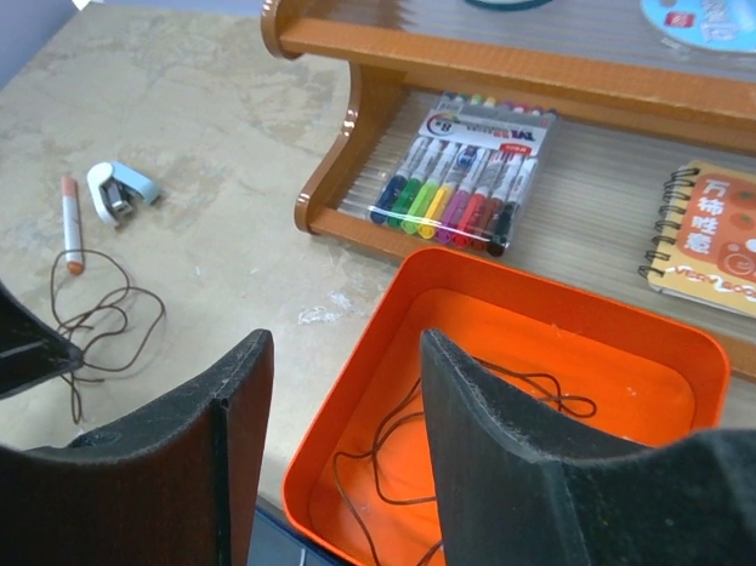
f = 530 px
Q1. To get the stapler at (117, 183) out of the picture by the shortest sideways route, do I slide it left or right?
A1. Left

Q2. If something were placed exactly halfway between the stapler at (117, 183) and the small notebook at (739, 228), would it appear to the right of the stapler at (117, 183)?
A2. Yes

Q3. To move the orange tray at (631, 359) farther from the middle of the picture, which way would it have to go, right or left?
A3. Right

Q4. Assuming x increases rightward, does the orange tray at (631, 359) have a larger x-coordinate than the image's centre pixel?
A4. Yes

